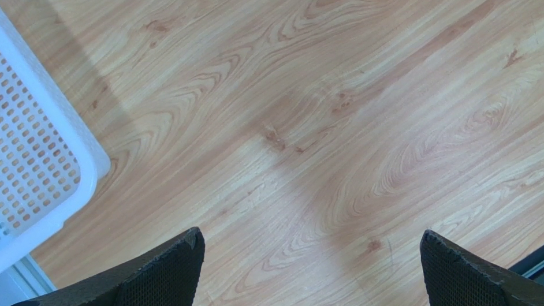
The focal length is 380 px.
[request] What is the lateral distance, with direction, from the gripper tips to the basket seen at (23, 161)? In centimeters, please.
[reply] Left by 33.9cm.
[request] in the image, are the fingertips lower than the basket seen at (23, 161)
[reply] Yes.
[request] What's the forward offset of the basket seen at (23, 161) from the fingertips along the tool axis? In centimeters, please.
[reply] 21.9cm.
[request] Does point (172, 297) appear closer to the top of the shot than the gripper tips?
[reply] No.
